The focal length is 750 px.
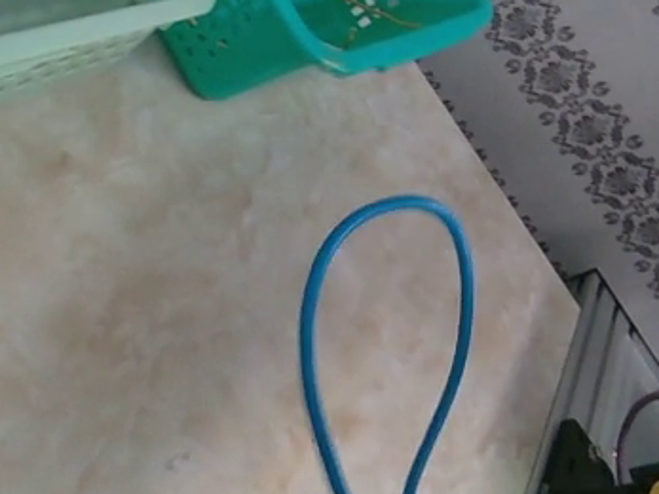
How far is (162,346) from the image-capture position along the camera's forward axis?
360 millimetres

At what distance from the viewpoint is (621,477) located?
0.644 meters

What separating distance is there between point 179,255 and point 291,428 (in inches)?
4.30

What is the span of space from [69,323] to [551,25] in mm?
524

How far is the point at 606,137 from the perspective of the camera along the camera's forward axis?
2.309 ft

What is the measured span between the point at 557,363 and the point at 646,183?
0.662 ft

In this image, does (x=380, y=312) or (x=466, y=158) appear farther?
(x=466, y=158)

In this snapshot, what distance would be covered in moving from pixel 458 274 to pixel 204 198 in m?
0.241

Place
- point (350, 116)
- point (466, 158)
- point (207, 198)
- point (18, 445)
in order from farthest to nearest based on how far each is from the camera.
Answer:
point (466, 158), point (350, 116), point (207, 198), point (18, 445)

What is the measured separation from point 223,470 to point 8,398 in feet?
0.361

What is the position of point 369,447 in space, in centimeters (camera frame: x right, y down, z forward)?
(2.3, 11.6, 43.6)

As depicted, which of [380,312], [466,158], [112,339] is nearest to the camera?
[112,339]

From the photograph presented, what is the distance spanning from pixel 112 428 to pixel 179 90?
0.204 m

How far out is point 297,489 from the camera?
1.266 feet

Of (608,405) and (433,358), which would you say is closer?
(433,358)

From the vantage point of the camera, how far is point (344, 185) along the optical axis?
0.518m

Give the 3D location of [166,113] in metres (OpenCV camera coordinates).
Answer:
(-0.093, -0.076, 0.420)

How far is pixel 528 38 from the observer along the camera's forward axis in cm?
68.9

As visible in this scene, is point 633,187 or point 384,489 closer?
point 384,489

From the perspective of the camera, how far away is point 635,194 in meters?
0.719

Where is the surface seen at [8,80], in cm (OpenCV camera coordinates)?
(-13.7, -7.1, 31.1)

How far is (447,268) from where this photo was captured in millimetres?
573

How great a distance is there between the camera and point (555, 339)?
653 mm
